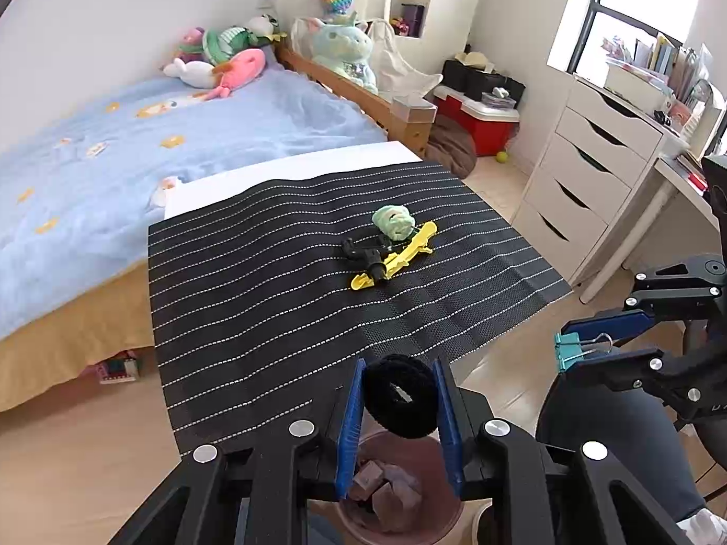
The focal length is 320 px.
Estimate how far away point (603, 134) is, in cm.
74.3
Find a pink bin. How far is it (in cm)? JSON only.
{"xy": [395, 536], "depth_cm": 46.0}
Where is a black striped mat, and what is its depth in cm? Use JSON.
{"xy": [269, 311], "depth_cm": 26.0}
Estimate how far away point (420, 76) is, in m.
1.178
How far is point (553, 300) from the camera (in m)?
0.331
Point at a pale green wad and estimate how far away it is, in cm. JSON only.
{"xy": [392, 222], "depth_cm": 32.5}
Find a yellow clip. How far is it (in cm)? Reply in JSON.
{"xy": [395, 261], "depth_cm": 31.0}
